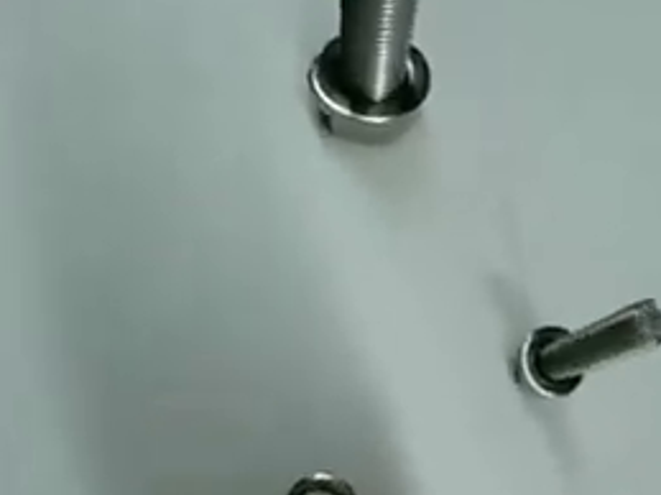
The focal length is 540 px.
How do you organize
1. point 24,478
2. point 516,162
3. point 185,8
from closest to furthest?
1. point 24,478
2. point 516,162
3. point 185,8

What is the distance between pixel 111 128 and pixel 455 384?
0.138 meters

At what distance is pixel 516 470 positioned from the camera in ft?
0.435

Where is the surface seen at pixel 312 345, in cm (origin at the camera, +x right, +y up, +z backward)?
(-0.5, -2.7, -14.6)

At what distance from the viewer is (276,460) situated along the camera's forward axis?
135mm

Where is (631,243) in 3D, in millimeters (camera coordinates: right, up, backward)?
(96, 5, -156)

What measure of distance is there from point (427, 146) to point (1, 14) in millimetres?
202

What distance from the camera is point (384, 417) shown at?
139 mm

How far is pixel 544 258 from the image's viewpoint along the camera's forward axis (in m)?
0.154

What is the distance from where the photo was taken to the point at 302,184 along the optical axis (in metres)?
0.163

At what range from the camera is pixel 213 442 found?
137mm

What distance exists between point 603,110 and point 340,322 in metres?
0.122

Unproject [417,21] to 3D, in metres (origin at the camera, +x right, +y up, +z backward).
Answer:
(0.031, 0.085, -0.187)

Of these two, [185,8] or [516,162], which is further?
[185,8]

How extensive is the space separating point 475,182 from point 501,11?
8.1cm

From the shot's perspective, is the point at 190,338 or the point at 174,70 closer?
the point at 190,338

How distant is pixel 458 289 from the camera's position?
15.1 centimetres

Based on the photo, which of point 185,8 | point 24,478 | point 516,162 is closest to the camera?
point 24,478

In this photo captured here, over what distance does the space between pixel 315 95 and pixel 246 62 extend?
38 millimetres

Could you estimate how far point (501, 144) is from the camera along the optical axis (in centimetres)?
16.8

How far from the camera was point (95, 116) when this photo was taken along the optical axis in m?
0.175

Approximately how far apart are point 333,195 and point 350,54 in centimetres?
4.2
